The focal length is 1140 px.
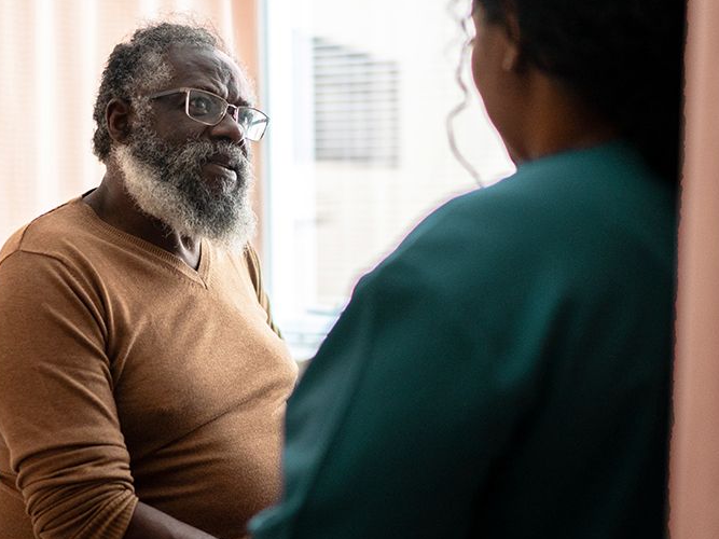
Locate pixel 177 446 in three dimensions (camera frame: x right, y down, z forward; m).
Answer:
(-0.26, 0.25, 1.62)

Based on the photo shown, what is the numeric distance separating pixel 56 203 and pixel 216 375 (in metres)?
1.00

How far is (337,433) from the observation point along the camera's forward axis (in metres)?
0.71

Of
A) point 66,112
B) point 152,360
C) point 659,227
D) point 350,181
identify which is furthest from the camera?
point 350,181

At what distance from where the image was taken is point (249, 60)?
3121 millimetres

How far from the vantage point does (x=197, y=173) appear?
1842 millimetres

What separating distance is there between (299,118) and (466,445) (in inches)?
103

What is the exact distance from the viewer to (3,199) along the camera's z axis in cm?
238

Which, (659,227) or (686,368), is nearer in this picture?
(686,368)

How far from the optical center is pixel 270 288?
329 cm

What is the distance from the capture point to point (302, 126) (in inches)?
128

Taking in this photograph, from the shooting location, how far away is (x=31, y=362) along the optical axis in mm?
1473

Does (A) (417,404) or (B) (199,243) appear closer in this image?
(A) (417,404)

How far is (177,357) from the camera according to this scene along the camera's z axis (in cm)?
165

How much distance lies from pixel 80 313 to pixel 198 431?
25 centimetres

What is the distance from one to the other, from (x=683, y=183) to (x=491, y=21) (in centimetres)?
24

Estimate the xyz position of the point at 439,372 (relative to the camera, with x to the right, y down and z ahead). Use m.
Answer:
(0.05, 0.06, 0.70)

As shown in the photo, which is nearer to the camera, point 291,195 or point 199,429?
point 199,429

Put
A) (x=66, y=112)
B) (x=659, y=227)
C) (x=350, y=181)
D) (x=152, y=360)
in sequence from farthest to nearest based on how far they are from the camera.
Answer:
(x=350, y=181), (x=66, y=112), (x=152, y=360), (x=659, y=227)

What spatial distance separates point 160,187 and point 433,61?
1380mm

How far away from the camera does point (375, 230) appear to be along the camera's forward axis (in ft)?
10.1

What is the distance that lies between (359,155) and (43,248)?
63.5 inches

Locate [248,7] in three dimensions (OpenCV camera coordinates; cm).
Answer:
(-31, -72, 310)
